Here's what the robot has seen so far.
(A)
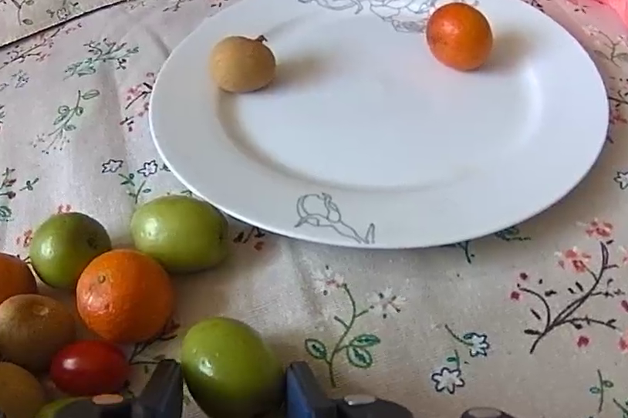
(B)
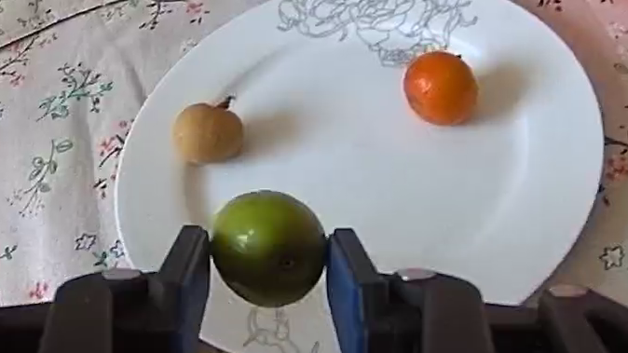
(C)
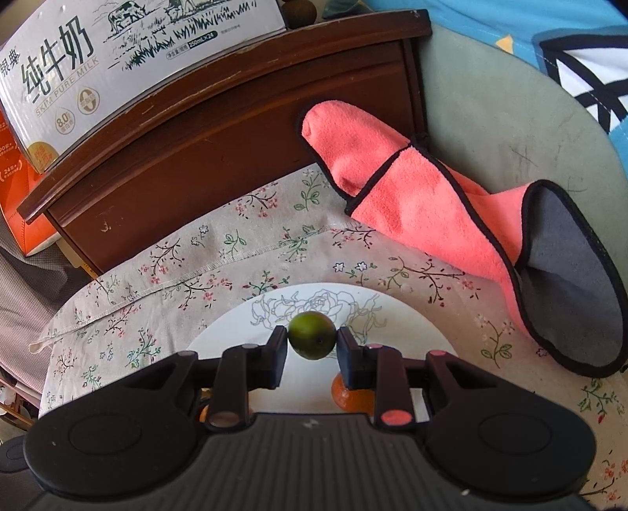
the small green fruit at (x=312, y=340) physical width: 2.4 cm
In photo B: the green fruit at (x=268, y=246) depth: 13.3 cm
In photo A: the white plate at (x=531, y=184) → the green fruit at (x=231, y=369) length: 12.3 cm
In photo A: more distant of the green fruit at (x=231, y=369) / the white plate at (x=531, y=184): The white plate
